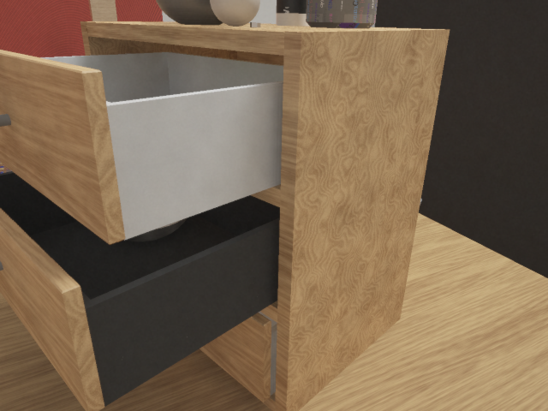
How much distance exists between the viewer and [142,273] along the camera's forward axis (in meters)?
0.498

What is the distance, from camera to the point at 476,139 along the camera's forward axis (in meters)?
1.204

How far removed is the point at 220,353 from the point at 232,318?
0.148 metres

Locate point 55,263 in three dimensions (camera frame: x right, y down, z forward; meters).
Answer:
(-0.158, 0.042, 0.307)

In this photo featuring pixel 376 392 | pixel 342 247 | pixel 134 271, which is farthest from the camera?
pixel 376 392

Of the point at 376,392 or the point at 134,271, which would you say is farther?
the point at 376,392

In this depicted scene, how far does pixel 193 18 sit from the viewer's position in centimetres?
49.7

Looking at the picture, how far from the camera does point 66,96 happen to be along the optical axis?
270mm

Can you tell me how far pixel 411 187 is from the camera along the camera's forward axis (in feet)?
1.818

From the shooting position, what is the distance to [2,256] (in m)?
0.389

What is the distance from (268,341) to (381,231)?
193 millimetres

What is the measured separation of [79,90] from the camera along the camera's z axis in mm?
253

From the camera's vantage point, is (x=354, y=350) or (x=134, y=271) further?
(x=354, y=350)

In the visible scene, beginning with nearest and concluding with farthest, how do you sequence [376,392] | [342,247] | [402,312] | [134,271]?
[342,247], [134,271], [376,392], [402,312]

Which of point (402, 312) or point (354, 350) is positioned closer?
point (354, 350)

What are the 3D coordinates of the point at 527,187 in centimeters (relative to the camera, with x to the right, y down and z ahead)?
(65.6, -4.8, 109.9)

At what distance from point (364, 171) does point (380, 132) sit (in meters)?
0.046

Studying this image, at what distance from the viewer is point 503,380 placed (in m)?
0.560

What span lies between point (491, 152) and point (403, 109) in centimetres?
83.1

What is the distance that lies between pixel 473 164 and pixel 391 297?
0.772 meters

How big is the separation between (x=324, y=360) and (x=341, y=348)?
34 mm

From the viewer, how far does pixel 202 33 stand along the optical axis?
0.407 metres

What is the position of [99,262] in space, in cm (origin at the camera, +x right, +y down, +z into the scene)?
(-21.3, 7.0, 51.9)
